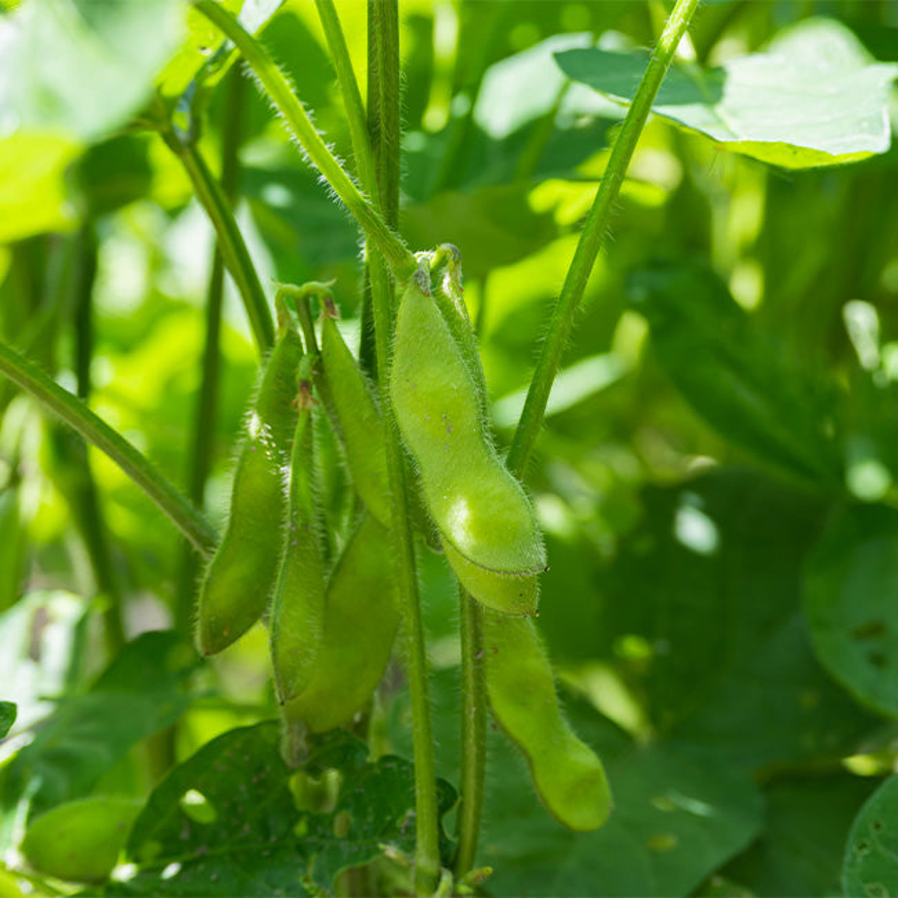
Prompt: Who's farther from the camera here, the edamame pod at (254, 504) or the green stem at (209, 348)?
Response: green stem

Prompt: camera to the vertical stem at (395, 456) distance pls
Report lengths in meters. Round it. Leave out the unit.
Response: 0.25

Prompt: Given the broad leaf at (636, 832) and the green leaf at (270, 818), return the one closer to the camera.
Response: green leaf

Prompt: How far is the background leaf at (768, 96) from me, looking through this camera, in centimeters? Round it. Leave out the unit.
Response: 29

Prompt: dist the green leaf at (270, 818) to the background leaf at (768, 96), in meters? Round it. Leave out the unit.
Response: 0.14

